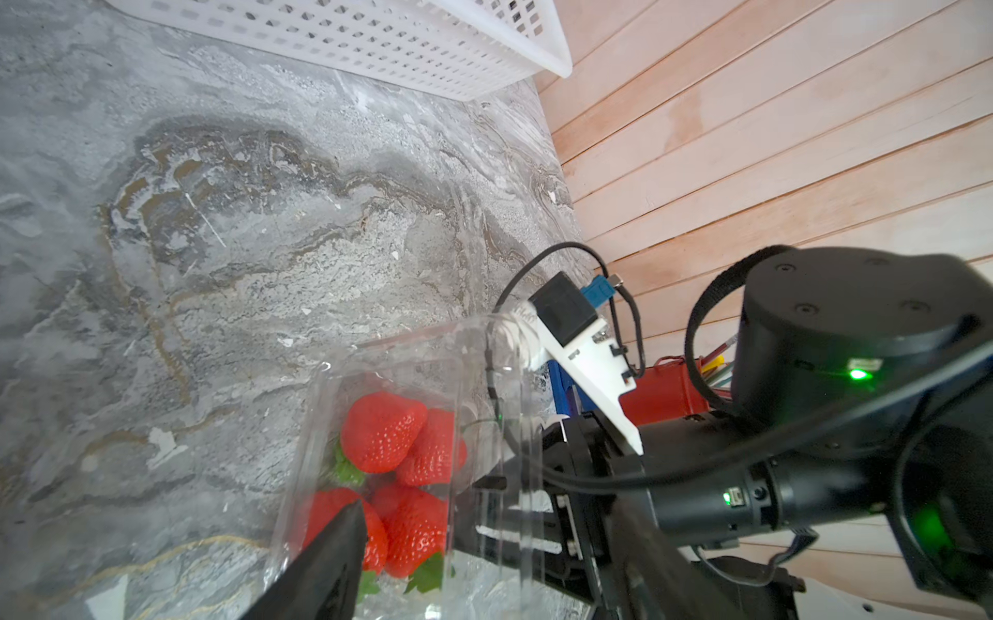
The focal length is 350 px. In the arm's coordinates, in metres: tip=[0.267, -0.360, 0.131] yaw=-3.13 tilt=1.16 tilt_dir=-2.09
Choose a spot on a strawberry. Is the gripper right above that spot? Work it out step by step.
Strawberry: at (377, 549)
Going straight down, the gripper lands at: (303, 507)
Gap right in the picture ≈ 0.024 m
Gap up in the picture ≈ -0.016 m
Picture right, in the arm's axes = (cos(yaw), sin(yaw)) = (cos(-3.13), sin(-3.13)) = (-1.000, -0.012)
Picture up, in the arm's axes = (-sin(yaw), cos(yaw)) = (0.012, -1.000)
Move = gap right * picture right + gap up * picture up = 0.024 * (-1.000, -0.012) + (-0.016) * (0.012, -1.000) = (-0.024, 0.016) m
New position = tip + move = (0.267, -0.360) + (-0.024, 0.016) = (0.243, -0.344) m
Length of the move = sqrt((-0.024)^2 + 0.016^2) = 0.029 m
Lined up (within 0.02 m)? 0.029 >= 0.02, so no
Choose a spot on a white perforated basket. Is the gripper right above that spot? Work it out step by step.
White perforated basket: at (450, 48)
Going straight down, the gripper lands at: (303, 507)
Gap right in the picture ≈ 0.011 m
Gap up in the picture ≈ 0.271 m
Picture right, in the arm's axes = (cos(yaw), sin(yaw)) = (cos(-3.13), sin(-3.13)) = (-1.000, -0.012)
Picture up, in the arm's axes = (-sin(yaw), cos(yaw)) = (0.012, -1.000)
Move = gap right * picture right + gap up * picture up = 0.011 * (-1.000, -0.012) + 0.271 * (0.012, -1.000) = (-0.008, -0.271) m
New position = tip + move = (0.267, -0.360) + (-0.008, -0.271) = (0.259, -0.631) m
Length of the move = sqrt((-0.008)^2 + (-0.271)^2) = 0.271 m
Lined up (within 0.02 m)? 0.271 >= 0.02, so no
